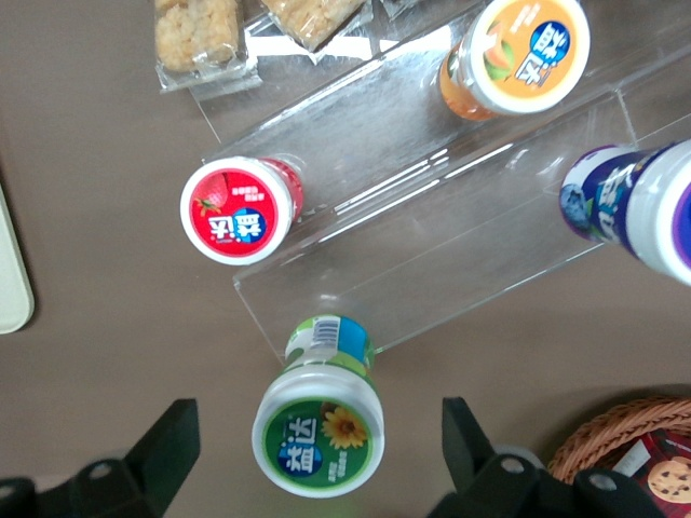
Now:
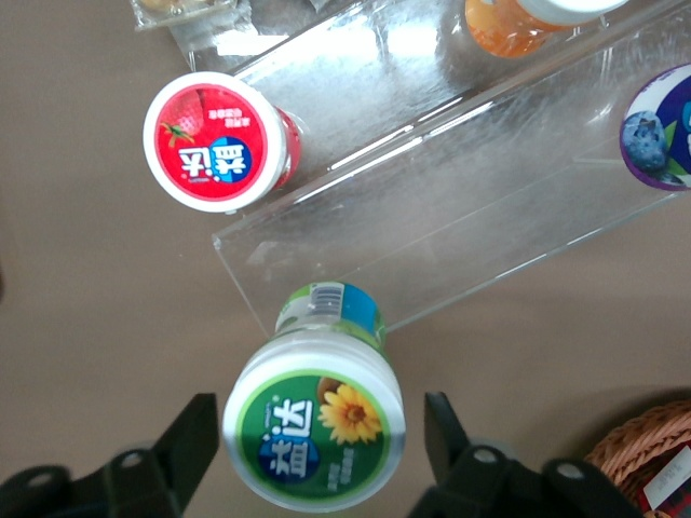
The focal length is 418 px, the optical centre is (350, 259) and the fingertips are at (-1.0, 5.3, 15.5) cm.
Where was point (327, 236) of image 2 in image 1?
[326, 277]
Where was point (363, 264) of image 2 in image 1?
[356, 298]
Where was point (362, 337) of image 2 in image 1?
[353, 368]
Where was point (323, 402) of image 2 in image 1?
[324, 419]
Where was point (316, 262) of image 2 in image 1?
[317, 297]
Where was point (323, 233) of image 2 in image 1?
[322, 275]
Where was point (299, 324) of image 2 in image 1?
[305, 357]
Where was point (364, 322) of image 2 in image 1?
[355, 352]
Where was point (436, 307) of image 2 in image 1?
[417, 332]
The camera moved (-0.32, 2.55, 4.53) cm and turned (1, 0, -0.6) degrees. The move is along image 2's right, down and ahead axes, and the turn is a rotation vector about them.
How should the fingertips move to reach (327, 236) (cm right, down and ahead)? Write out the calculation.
Match in image 1: (326, 277)
Lens distortion: small
With the camera's turn undone = (326, 277) rotated by (-1, 0, 0.6) degrees = (326, 284)
Parallax in y = 284 - 236 = 48 px
Pixels from centre = 284 - 259 = 25 px
Depth = (focal length * move down - pixels from centre * move ahead) / parallax = (418 * 2.55 - 25 * 4.53) / 48 = (1065.9 - 113.25) / 48 = 952.65 / 48 = 19.8 cm
Right of the camera = (x - centre x) * depth / focal length = (327 - 350) * 19.8 / 418 = -1.1 cm
Down from the camera = (y - centre y) * depth / focal length = (236 - 259) * 19.8 / 418 = -1.1 cm
Offset = (right, down, depth) - fingertips = (-1.1, -1.1, 19.8) - (-1.0, 5.3, 15.5) = (-0.1, -6.4, 4.3) cm
Between the fingers? no
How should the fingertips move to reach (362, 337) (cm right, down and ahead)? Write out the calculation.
Match in image 1: (353, 368)
Lens distortion: small
With the camera's turn undone = (353, 368) rotated by (-1, 0, 0.6) degrees = (352, 376)
Parallax in y = 376 - 337 = 39 px
Pixels from centre = 376 - 259 = 117 px
Depth = (focal length * move down - pixels from centre * move ahead) / parallax = (418 * 2.55 - 117 * 4.53) / 39 = (1065.9 - 530.01) / 39 = 535.89 / 39 = 13.7 cm
Right of the camera = (x - centre x) * depth / focal length = (362 - 350) * 13.7 / 418 = 0.4 cm
Down from the camera = (y - centre y) * depth / focal length = (337 - 259) * 13.7 / 418 = 2.6 cm
Offset = (right, down, depth) - fingertips = (0.4, 2.6, 13.7) - (-1.0, 5.3, 15.5) = (1.4, -2.7, -1.8) cm
Between the fingers? no
